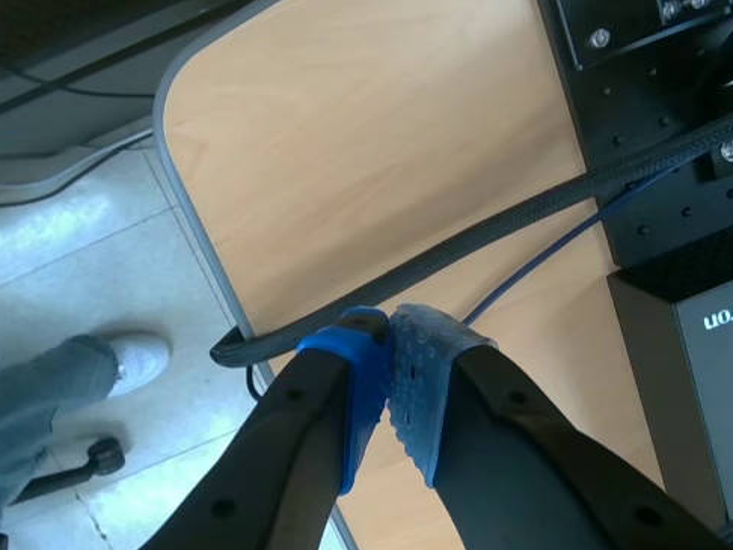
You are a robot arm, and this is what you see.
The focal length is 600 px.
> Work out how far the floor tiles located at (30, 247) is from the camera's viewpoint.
106.4 centimeters
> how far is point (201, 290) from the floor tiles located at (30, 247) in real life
32.0 centimeters
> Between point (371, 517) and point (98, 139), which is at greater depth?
point (98, 139)
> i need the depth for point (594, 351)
41.2 centimeters
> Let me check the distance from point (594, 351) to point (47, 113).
63.7 centimeters
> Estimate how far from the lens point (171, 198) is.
107.8 centimeters
